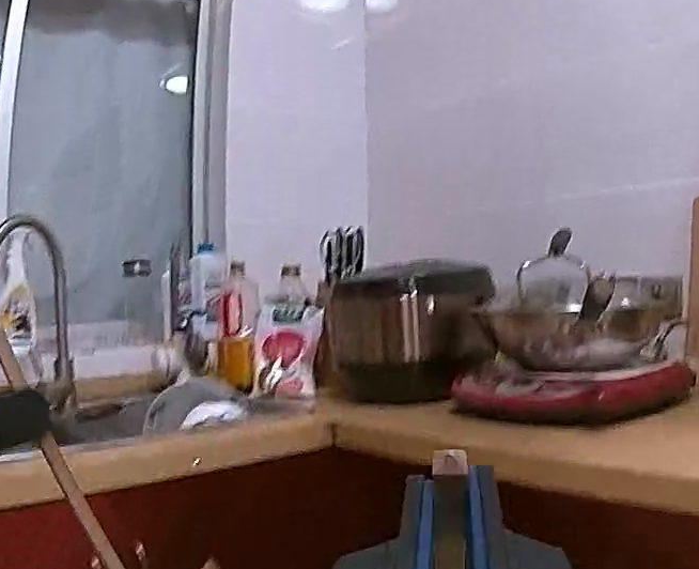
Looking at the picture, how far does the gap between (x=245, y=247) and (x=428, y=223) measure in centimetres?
46.3

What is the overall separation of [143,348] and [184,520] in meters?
0.64

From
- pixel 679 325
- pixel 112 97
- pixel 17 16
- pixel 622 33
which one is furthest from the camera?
pixel 112 97

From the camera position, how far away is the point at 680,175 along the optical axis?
3.683 feet

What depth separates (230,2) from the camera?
1.61 metres

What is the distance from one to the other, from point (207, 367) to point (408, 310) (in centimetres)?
49.1

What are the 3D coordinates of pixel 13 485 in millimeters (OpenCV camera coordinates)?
(-419, 232, 700)

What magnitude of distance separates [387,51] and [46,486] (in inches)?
58.06

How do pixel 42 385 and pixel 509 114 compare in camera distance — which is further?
pixel 509 114

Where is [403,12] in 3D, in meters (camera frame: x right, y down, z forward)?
(0.132, -0.769, 1.738)

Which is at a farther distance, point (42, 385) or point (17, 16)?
point (17, 16)

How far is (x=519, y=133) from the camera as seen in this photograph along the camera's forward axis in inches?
56.14

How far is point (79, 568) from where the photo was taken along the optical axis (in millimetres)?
747

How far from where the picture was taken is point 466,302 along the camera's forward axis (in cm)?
114.7

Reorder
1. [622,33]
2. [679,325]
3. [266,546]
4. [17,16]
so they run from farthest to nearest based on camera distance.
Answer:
[17,16]
[622,33]
[679,325]
[266,546]

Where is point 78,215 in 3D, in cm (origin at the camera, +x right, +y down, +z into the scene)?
(-67.9, -17.7, 153.3)

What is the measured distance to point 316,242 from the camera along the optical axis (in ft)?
5.68

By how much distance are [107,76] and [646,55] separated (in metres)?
1.31

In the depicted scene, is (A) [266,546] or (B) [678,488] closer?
(B) [678,488]

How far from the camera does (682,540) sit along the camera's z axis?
22.57 inches

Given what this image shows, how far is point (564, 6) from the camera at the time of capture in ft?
4.34

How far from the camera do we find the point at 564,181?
52.52 inches

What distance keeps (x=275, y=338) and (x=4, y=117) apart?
0.81 meters
